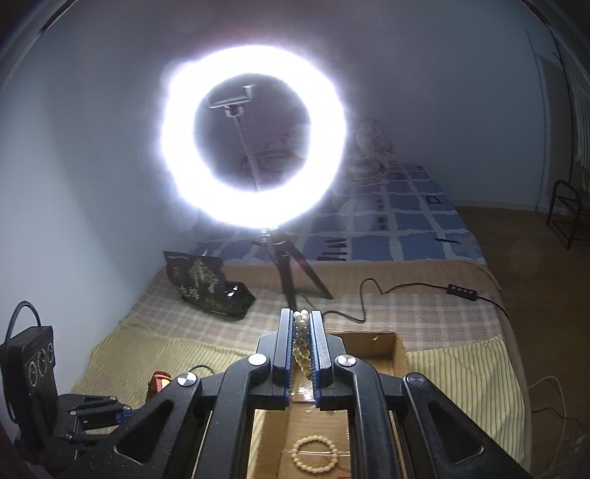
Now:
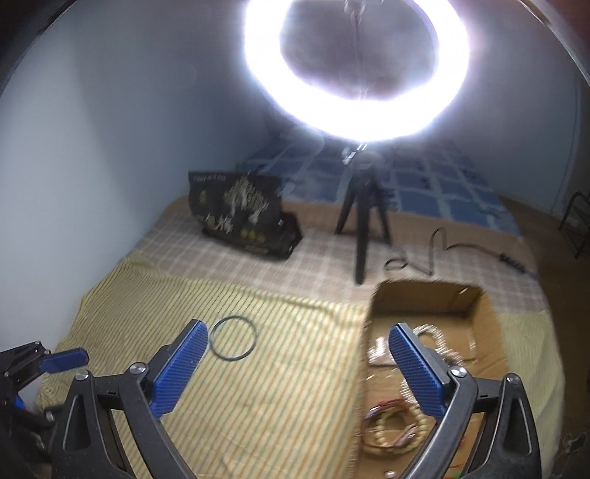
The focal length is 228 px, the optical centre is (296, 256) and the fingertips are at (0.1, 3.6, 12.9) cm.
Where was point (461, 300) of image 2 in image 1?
[379, 345]
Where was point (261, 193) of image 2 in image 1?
[211, 270]
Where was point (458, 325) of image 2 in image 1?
[382, 367]
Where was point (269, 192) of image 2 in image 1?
[216, 269]
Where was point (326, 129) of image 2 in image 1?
[236, 222]
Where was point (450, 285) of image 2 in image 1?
[361, 334]
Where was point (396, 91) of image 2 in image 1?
[283, 176]
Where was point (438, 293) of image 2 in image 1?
[355, 341]
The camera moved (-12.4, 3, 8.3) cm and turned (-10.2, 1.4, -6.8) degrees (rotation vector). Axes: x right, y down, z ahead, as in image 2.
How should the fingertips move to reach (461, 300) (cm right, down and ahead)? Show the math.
In image 1: (379, 345)
Lens distortion: too large to triangulate
Estimated depth: about 24.9 cm
Right of the camera: about 22.8 cm
Down from the camera: about 6.1 cm
From the fingertips = (right, down, depth) - fingertips = (22.8, 6.1, 24.9) - (0.1, 3.6, 12.9) = (22.7, 2.5, 12.0) cm
Would closing now pinch that exact spot? no
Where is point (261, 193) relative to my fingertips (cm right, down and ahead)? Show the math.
In image 1: (211, 270)
Lens distortion: too large to triangulate
Estimated depth: about 34.9 cm
Right of the camera: about -5.5 cm
Down from the camera: about -10.0 cm
From the fingertips = (right, down, depth) - fingertips = (-5.5, -10.0, 34.9) - (0.1, 3.6, 12.9) = (-5.6, -13.6, 22.0) cm
Would closing now pinch that exact spot? no
